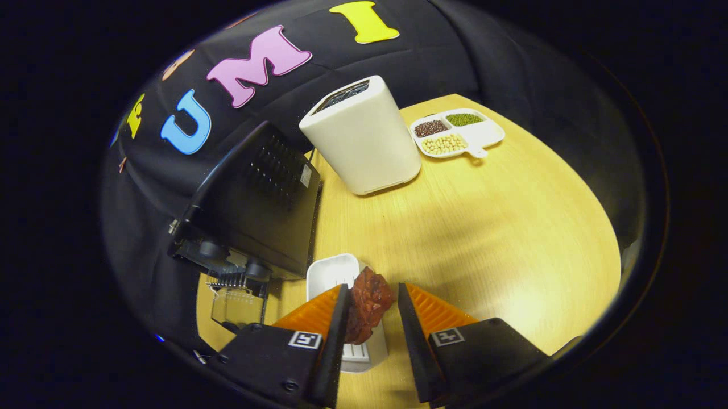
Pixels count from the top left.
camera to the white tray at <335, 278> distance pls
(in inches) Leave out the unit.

8.6

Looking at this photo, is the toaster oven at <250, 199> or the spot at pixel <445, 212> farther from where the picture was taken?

spot at pixel <445, 212>

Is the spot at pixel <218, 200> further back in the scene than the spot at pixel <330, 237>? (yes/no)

no

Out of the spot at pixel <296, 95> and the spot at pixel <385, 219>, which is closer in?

spot at pixel <385, 219>

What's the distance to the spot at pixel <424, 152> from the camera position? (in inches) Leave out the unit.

11.7

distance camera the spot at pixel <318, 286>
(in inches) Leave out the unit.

8.2

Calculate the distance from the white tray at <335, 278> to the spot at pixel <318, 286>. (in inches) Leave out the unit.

1.0

